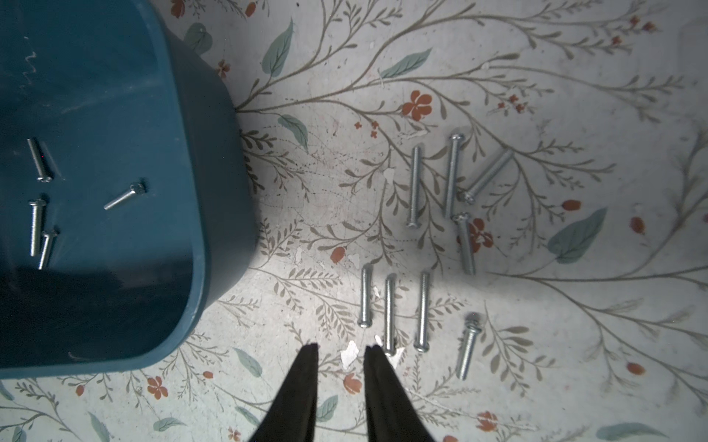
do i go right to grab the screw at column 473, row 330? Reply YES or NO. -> YES
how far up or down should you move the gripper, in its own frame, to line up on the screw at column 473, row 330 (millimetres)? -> 26 millimetres down
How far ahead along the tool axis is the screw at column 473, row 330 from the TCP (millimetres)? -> 35 millimetres
